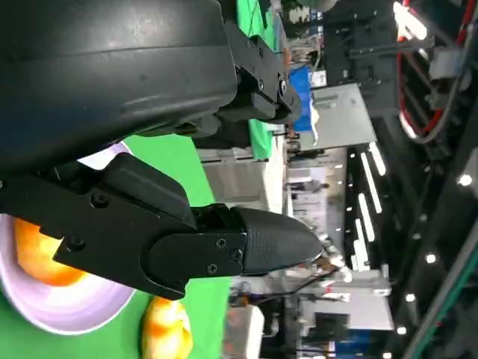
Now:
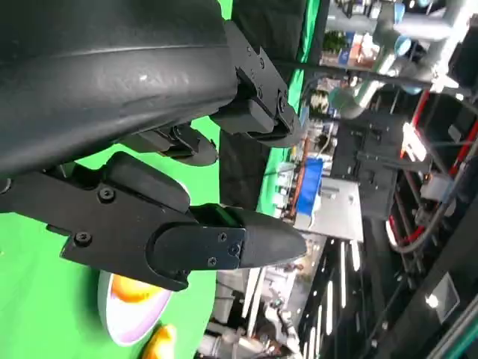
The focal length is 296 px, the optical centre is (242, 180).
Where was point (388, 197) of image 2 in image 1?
[394, 89]
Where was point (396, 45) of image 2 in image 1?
out of view
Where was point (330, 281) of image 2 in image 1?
[360, 193]
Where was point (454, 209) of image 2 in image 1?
[470, 80]
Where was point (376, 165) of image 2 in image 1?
[372, 58]
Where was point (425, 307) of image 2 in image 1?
[458, 188]
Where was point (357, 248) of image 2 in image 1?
[378, 153]
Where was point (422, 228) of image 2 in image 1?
[439, 111]
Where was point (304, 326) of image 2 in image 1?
[347, 241]
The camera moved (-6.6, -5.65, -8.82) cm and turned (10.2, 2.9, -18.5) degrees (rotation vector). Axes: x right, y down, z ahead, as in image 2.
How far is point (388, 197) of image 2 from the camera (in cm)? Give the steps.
In image 1: (394, 89)
Lens distortion: small
Without the rotation = (394, 89) rotated by (-10.2, -2.9, 18.5) degrees = (384, 192)
Disparity in y = 192 - 197 = -5 px, too small to triangulate
Depth by eye ≈ 244.6 cm
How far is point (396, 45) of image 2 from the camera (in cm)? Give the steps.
In image 1: out of view, so can't triangulate
Depth by eye ≈ 133.8 cm
